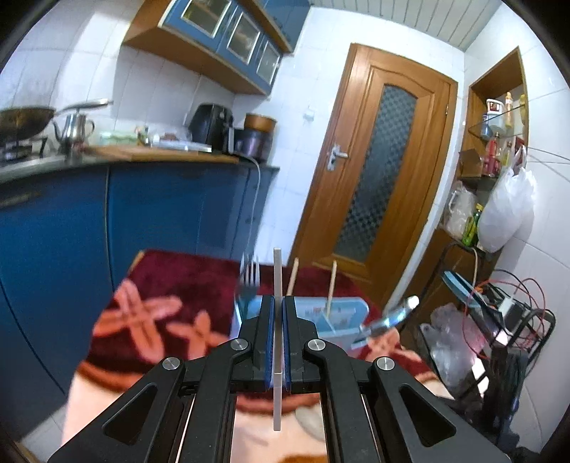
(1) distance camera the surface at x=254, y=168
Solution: About 48.8 inches
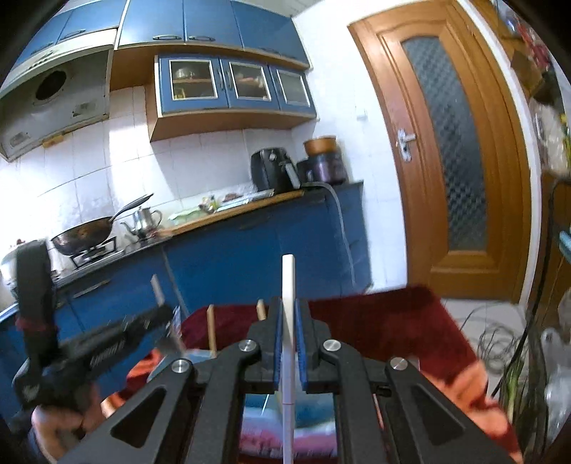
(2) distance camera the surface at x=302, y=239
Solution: About 41.3 inches
